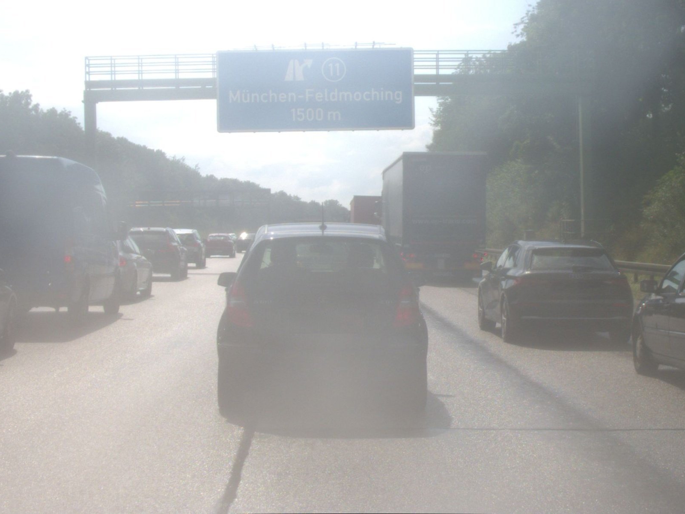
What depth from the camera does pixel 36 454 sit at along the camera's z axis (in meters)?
10.1

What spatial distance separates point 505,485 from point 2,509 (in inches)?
117

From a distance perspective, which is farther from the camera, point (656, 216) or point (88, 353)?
point (656, 216)

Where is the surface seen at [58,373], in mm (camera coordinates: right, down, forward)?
(-2994, 1222, 15507)

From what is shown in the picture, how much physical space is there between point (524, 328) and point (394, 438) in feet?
29.0

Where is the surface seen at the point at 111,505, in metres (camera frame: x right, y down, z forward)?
(-1.29, 1.38, 8.20)

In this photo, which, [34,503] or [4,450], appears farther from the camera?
[4,450]

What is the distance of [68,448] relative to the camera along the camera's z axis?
10127mm

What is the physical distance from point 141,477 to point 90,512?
102 centimetres

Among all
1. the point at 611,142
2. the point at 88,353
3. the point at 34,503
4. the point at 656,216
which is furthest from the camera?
the point at 611,142

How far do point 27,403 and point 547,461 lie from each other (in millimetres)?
5175

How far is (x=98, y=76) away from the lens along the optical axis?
196 feet

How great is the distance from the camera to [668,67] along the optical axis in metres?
67.4

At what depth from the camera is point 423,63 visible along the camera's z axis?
59.4m

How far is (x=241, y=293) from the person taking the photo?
11.8m

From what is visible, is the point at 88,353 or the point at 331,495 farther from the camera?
the point at 88,353

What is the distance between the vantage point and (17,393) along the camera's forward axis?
13536 millimetres

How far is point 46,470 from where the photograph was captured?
30.5 feet

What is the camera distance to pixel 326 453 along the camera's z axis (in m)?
10.2

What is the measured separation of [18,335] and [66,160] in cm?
490

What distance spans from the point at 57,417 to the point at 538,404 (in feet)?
13.8

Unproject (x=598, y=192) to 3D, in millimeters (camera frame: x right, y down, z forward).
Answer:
(10454, -2590, 59776)

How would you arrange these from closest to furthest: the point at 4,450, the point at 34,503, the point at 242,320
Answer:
the point at 34,503, the point at 4,450, the point at 242,320
